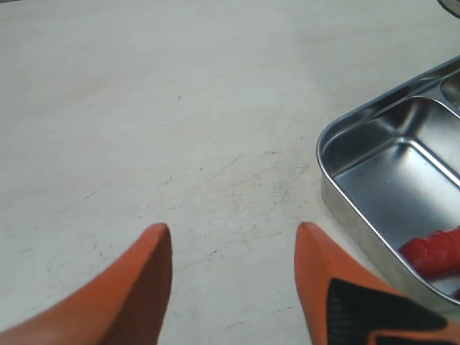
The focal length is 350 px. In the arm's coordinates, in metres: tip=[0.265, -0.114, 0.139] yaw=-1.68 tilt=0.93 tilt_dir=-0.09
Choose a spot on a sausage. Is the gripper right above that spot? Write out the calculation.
Sausage: pixel (433, 251)
Spot straight below the gripper: (236, 322)
Gap right in the image ~ 0.132 m
Gap up in the image ~ 0.038 m
Image right, in the arm's axes = (cos(yaw), sin(yaw)) = (cos(-1.68), sin(-1.68)) = (-0.109, -0.994)
Image up, in the arm's axes = (-sin(yaw), cos(yaw)) = (0.994, -0.109)
Move = gap right * image right + gap up * image up = 0.132 * (-0.109, -0.994) + 0.038 * (0.994, -0.109) = (0.023, -0.135) m
Target = tip + move = (0.265, -0.114) + (0.023, -0.135) = (0.288, -0.249) m
Length of the move = sqrt(0.023**2 + (-0.135)**2) = 0.137 m
Lined up (within 0.02 m)? 0.137 >= 0.02, so no
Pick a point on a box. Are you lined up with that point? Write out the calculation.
Box: pixel (338, 208)
Spot straight below the gripper: (236, 322)
Gap right in the image ~ 0.078 m
Gap up in the image ~ 0.073 m
Image right, in the arm's axes = (cos(yaw), sin(yaw)) = (cos(-1.68), sin(-1.68)) = (-0.109, -0.994)
Image up, in the arm's axes = (-sin(yaw), cos(yaw)) = (0.994, -0.109)
Move = gap right * image right + gap up * image up = 0.078 * (-0.109, -0.994) + 0.073 * (0.994, -0.109) = (0.064, -0.085) m
Target = tip + move = (0.265, -0.114) + (0.064, -0.085) = (0.329, -0.199) m
Length of the move = sqrt(0.064**2 + (-0.085)**2) = 0.106 m
Lined up (within 0.02 m)? 0.106 >= 0.02, so no
